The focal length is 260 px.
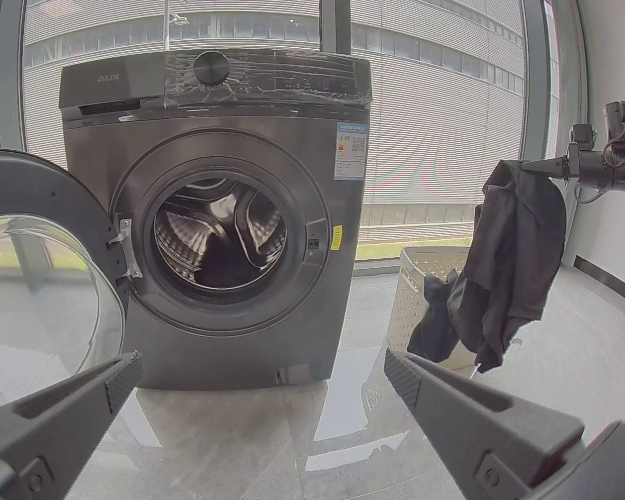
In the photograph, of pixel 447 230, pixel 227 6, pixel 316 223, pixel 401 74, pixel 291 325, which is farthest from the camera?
pixel 447 230

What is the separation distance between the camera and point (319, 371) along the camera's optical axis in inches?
28.37

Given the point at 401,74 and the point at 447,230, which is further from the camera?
the point at 447,230

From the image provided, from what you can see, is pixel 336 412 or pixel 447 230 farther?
pixel 447 230

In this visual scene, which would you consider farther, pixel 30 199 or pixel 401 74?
pixel 401 74

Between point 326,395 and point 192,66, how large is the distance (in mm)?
858

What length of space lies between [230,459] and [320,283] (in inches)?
18.71

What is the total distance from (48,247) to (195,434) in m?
0.57

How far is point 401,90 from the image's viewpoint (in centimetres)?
108.1

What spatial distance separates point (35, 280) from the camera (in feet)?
0.73

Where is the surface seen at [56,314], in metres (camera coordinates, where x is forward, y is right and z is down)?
(0.262, -0.368, 0.109)

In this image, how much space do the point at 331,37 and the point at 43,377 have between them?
50.81 inches

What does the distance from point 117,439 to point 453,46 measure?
2.06m

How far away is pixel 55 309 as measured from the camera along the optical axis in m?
0.26

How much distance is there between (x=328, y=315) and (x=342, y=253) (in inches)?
6.50

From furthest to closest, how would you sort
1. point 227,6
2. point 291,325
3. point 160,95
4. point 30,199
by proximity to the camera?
point 227,6
point 291,325
point 160,95
point 30,199

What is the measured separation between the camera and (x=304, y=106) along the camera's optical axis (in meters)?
0.41

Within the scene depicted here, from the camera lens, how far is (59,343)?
0.887 feet

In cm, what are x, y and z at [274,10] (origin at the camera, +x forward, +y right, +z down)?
(78.4, -10.7, -96.9)

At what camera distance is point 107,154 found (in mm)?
342

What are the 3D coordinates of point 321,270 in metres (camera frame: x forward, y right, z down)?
(0.570, 0.020, 0.046)

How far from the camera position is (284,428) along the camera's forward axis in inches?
23.89

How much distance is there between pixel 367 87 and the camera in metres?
0.43
